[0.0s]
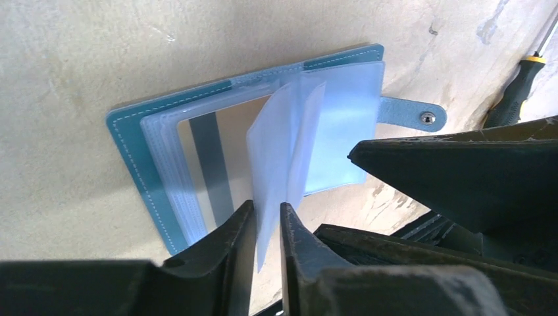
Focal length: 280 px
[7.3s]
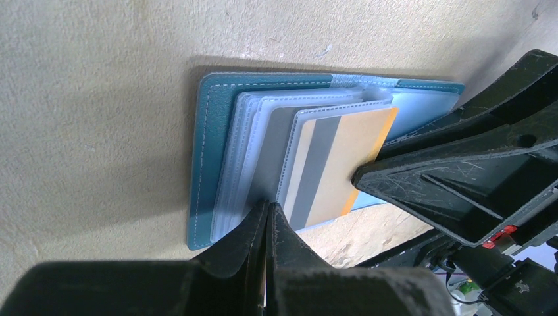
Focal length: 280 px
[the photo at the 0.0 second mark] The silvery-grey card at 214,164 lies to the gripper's left.
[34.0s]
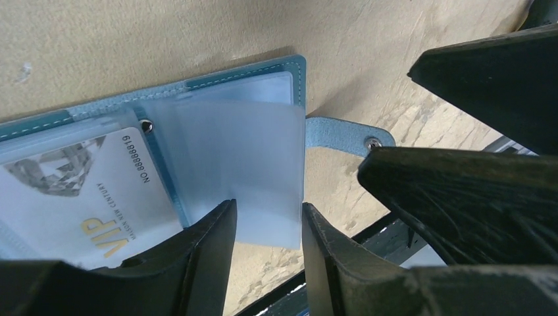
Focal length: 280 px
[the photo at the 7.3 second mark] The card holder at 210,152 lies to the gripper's left.
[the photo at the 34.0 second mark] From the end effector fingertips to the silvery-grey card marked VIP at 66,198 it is 87 millimetres.
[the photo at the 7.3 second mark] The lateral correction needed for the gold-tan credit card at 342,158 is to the right.
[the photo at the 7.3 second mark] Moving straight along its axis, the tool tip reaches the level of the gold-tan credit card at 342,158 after 18 millimetres.
